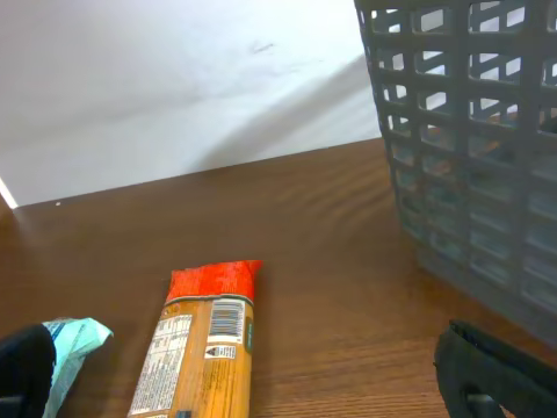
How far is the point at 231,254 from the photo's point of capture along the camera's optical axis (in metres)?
0.42

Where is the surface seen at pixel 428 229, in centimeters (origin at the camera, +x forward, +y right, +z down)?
(30.0, 11.6, 1.6)

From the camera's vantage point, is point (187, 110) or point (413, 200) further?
point (187, 110)

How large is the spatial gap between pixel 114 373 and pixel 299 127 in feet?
1.41

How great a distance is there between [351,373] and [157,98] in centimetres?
48.3

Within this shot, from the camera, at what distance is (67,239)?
52.5 cm

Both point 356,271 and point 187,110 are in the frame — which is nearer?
point 356,271

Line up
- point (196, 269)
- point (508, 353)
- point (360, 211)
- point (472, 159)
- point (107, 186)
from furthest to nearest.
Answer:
1. point (107, 186)
2. point (360, 211)
3. point (196, 269)
4. point (472, 159)
5. point (508, 353)

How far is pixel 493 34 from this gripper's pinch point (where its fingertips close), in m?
0.17

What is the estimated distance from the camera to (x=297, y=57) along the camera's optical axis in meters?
0.55

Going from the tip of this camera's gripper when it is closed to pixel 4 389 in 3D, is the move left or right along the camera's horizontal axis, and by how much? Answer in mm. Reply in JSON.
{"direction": "left", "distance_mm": 49}

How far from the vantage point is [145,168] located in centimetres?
63.4

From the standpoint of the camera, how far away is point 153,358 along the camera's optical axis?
277mm

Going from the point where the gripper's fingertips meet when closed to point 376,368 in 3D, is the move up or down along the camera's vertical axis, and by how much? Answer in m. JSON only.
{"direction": "down", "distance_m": 0.079}

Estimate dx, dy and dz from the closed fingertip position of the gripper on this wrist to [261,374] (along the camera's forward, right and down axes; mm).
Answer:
(187, -6, 90)

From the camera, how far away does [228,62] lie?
54.9 cm

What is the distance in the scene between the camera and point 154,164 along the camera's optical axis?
63.1cm

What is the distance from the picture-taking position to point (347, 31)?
1.740 ft

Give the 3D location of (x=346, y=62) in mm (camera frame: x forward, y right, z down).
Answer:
(549, 97, -212)

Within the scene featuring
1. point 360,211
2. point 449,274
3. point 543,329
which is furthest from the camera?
point 360,211

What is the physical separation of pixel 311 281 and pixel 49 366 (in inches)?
11.17

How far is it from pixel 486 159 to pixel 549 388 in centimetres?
17.5

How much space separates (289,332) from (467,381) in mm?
236

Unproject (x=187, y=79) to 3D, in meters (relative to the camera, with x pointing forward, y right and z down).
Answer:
(0.561, -0.138, -0.196)

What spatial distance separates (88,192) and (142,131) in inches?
6.42

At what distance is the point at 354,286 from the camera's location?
34.3cm

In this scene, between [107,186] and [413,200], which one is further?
[107,186]
